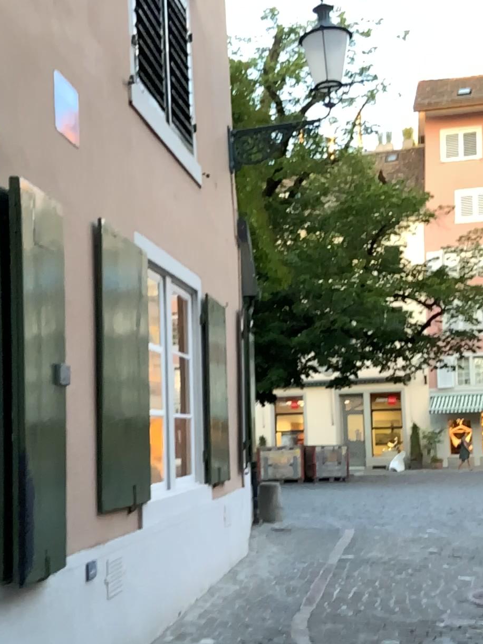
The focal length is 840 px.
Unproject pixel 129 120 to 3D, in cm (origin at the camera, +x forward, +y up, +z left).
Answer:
(508, 118, 66)

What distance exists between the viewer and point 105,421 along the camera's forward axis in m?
4.13

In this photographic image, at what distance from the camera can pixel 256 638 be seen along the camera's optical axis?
4631 millimetres

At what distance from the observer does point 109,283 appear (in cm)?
435

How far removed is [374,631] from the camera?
4826 millimetres

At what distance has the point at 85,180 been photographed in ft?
13.8

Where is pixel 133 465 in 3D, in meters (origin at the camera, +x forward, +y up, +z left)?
(4.49, -0.77, 0.58)

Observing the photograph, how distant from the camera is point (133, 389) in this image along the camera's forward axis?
15.0 ft

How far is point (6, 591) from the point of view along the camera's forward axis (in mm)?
3002

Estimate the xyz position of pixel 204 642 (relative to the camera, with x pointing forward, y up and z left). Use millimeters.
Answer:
(4553, -1775, 204)

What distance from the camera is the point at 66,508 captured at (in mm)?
3419

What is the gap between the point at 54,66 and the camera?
3901mm
